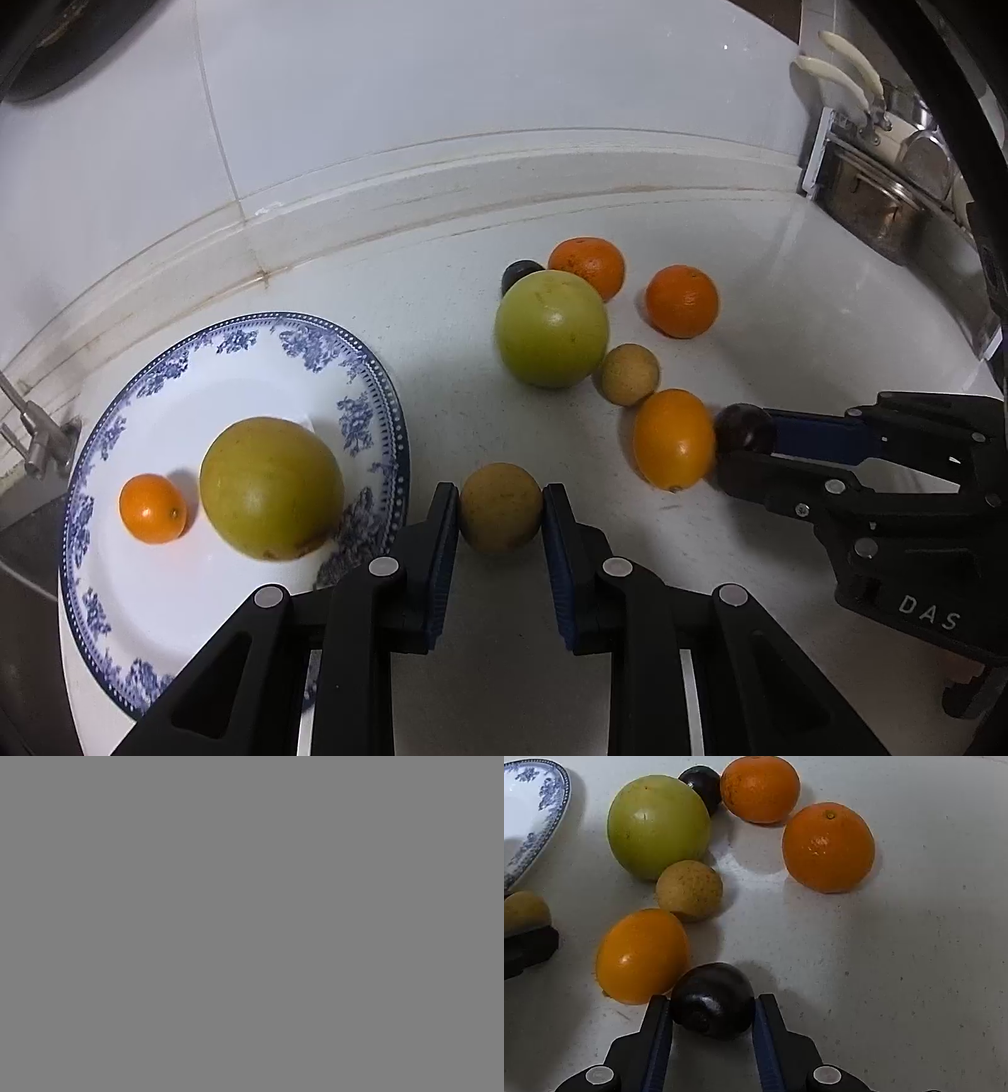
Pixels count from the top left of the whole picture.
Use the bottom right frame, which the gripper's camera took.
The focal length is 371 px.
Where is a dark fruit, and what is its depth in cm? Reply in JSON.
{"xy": [712, 1000], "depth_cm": 11.2}
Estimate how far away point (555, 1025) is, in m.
0.139
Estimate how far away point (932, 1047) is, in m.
0.111
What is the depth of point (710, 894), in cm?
15.0
